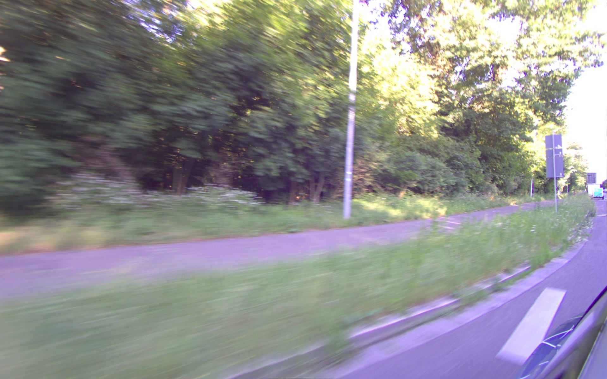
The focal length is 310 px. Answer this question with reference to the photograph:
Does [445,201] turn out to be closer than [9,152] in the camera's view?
No

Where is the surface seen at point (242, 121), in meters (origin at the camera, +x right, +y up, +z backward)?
(-1.75, 1.90, -9.57)

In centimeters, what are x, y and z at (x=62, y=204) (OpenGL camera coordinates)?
(-505, -39, -669)

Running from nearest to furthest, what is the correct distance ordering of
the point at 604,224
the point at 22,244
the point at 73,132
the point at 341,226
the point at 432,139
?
the point at 22,244
the point at 73,132
the point at 341,226
the point at 604,224
the point at 432,139

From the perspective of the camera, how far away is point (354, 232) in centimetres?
824

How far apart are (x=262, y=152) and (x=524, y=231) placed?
6.92m

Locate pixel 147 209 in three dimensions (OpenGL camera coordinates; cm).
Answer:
(-391, -59, -808)

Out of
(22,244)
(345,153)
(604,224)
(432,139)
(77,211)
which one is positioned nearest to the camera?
(22,244)

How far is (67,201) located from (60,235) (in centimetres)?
148

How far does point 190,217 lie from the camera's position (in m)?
7.67

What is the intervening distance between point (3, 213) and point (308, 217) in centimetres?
694

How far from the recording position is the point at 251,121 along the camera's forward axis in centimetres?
837

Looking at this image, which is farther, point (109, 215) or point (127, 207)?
point (127, 207)

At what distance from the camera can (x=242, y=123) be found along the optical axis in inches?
373

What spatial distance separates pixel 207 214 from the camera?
7.94m

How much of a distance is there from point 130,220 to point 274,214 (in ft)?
12.5

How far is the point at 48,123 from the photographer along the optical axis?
7.71m

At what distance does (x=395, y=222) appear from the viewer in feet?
34.9

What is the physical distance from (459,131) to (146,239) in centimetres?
2416

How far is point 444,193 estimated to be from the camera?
58.7 feet

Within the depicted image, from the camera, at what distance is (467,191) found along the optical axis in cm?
1962

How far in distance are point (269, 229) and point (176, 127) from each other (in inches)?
145
